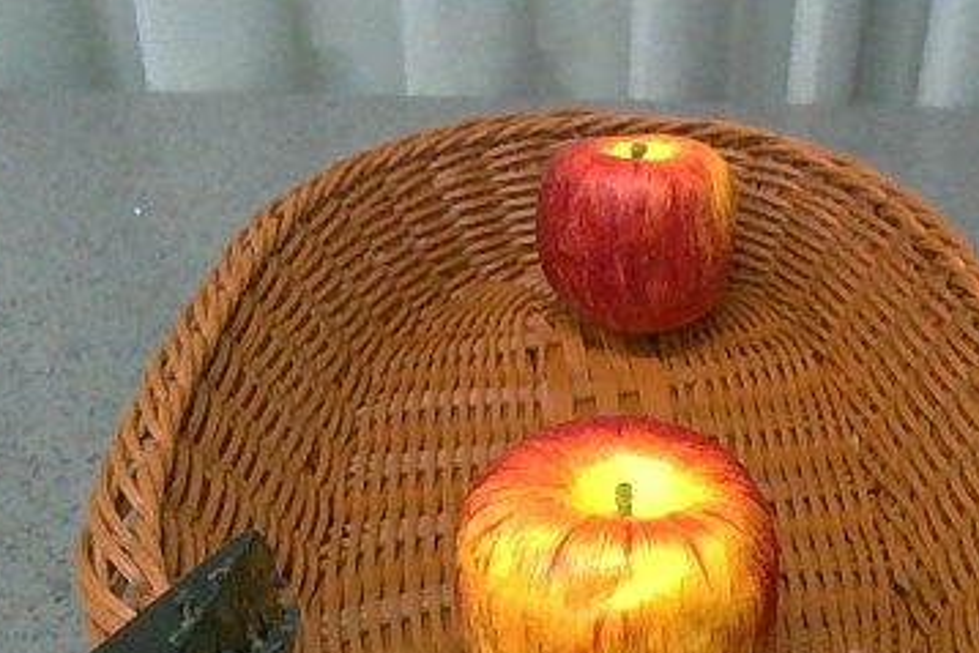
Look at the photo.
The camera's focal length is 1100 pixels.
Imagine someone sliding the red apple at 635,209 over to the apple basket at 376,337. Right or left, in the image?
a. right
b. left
b. left
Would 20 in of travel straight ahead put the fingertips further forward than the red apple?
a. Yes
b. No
a. Yes
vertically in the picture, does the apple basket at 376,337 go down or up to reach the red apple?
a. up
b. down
a. up
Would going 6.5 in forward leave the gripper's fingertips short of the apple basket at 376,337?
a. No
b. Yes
b. Yes
